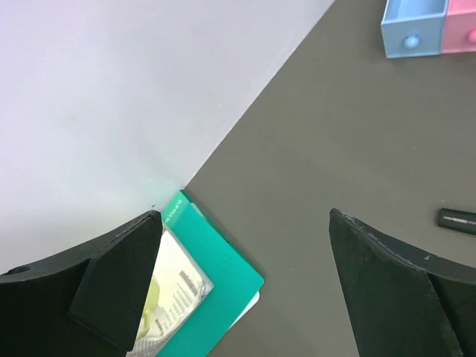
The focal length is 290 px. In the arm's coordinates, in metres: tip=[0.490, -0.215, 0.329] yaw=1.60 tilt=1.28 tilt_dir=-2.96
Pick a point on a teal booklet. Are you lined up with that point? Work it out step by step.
Teal booklet: pixel (216, 290)
Where the gripper would land if it went straight down: (348, 263)
Gap right in the image ≈ -0.212 m
Gap up in the image ≈ -0.034 m
Image right, in the arm's axes = (cos(yaw), sin(yaw)) = (cos(1.60), sin(1.60)) = (-0.029, 1.000)
Image up, in the arm's axes = (-sin(yaw), cos(yaw)) = (-1.000, -0.029)
Move = gap right · image right + gap up · image up = -0.212 · (-0.029, 1.000) + (-0.034) · (-1.000, -0.029) = (0.040, -0.211) m
Target = tip + move = (0.490, -0.215) + (0.040, -0.211) = (0.530, -0.426) m
Length of the move = √(0.040² + (-0.211)²) = 0.215 m
Lined up (within 0.02 m)? 0.215 ≥ 0.02, so no
